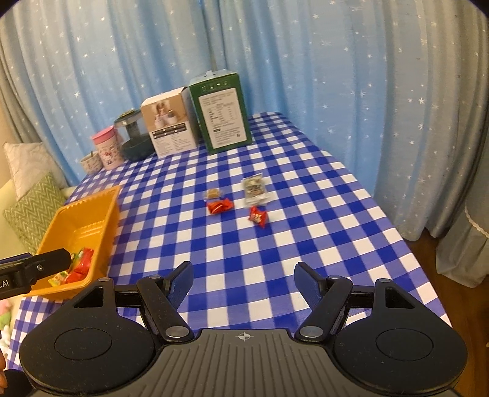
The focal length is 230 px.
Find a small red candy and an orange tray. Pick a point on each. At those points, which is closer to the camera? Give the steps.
Small red candy: at (216, 207), depth ≈ 41.7 cm
Orange tray: at (87, 222), depth ≈ 47.6 cm
Depths: 41.7 < 47.6
Answer: small red candy
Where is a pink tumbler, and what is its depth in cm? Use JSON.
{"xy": [106, 141], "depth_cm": 66.5}
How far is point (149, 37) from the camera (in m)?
0.666
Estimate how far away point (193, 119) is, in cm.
65.7
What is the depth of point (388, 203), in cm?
105.6
